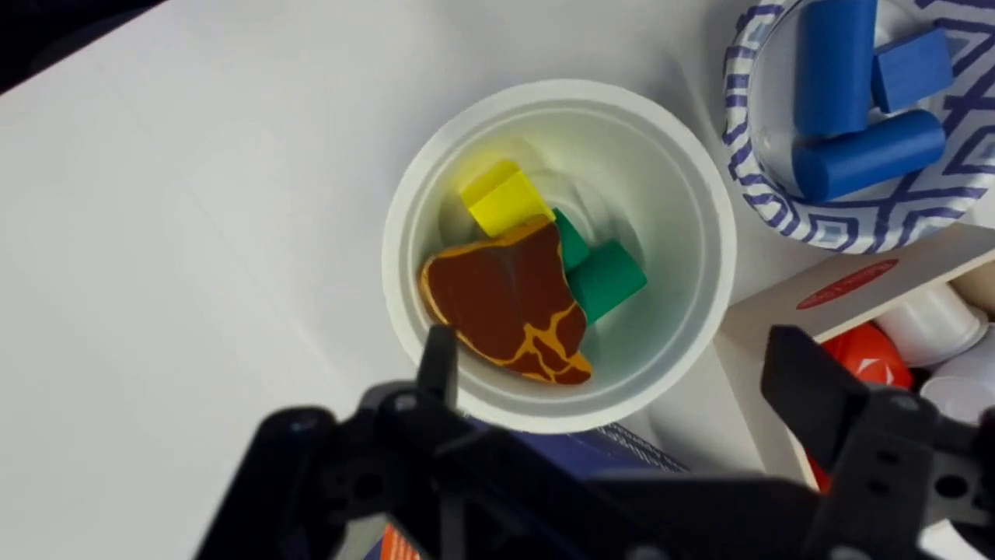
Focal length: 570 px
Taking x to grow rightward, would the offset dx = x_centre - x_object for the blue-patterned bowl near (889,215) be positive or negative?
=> negative
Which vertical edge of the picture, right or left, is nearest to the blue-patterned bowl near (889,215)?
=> right
